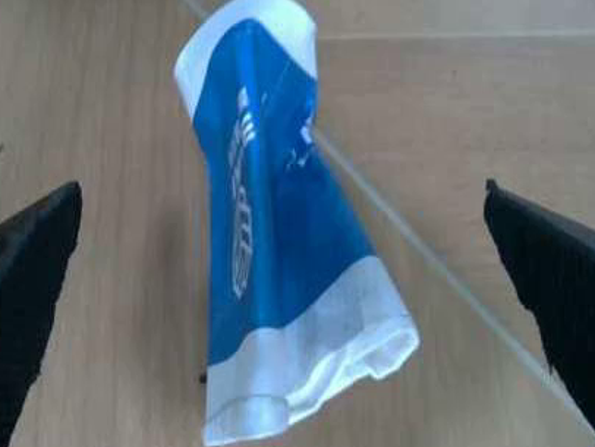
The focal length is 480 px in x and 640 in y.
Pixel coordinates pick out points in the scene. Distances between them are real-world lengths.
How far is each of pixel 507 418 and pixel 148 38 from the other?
0.208 meters

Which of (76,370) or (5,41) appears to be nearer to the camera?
(76,370)

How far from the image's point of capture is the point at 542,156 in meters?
0.228

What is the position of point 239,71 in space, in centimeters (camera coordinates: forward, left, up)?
(16.1, 2.0, 4.0)

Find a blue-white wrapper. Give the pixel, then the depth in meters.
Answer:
[277,277], 0.157 meters

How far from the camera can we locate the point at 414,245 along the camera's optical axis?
8.39 inches

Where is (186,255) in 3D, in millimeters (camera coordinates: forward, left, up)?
(204, 49, -11)

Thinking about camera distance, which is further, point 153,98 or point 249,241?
point 153,98

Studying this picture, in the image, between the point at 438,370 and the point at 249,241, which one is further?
the point at 438,370

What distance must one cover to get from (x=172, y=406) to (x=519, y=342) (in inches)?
5.53

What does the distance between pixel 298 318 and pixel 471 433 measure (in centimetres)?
8.2

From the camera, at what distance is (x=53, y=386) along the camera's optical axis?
0.184 metres

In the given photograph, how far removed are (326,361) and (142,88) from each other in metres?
0.142

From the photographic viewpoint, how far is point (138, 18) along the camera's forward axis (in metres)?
0.241

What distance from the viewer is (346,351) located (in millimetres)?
154

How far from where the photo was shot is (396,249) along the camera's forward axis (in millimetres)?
212

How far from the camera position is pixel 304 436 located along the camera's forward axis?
0.612ft

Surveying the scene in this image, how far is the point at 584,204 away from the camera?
222 millimetres
